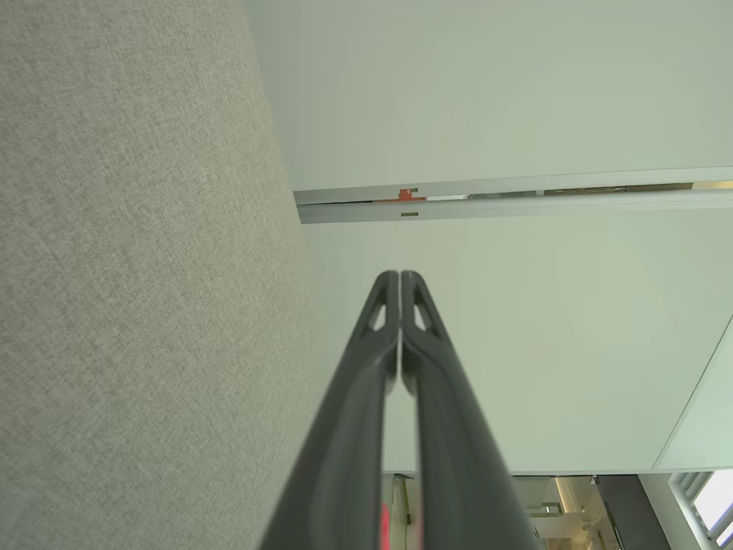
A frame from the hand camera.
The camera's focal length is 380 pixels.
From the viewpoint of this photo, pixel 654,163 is 622 millimetres away.
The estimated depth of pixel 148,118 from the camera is 199 millimetres.
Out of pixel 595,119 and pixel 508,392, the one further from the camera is pixel 508,392.
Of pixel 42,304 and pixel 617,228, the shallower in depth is pixel 42,304.
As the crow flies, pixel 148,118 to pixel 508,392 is 1052 millimetres.
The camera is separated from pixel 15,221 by 137 millimetres.
